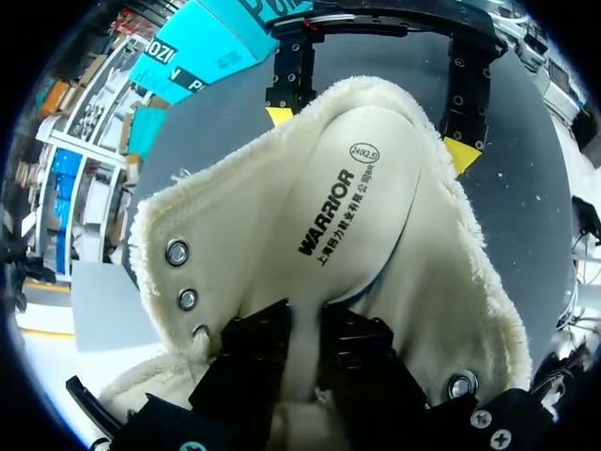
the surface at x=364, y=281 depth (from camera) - 94 mm.
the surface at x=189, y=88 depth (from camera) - 258 mm.
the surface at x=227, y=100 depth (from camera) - 214 mm.
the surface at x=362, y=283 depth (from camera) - 94 mm.
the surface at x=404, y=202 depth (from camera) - 93 mm.
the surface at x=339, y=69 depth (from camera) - 150 mm.
